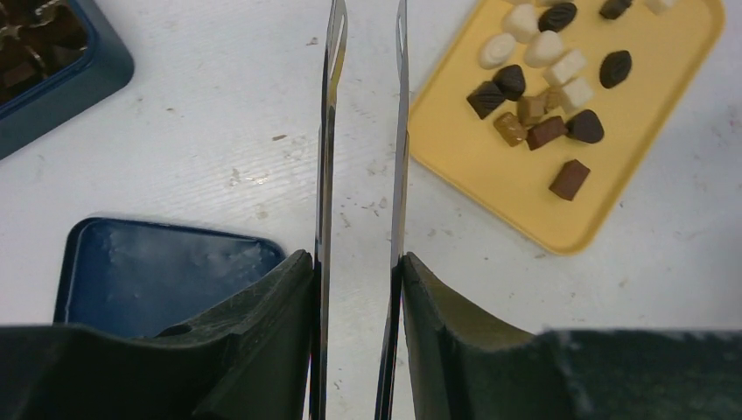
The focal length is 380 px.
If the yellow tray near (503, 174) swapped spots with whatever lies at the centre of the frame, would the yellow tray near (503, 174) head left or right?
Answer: left
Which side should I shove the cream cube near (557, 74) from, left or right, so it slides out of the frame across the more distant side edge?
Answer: right
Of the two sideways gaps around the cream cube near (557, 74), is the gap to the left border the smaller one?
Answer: no
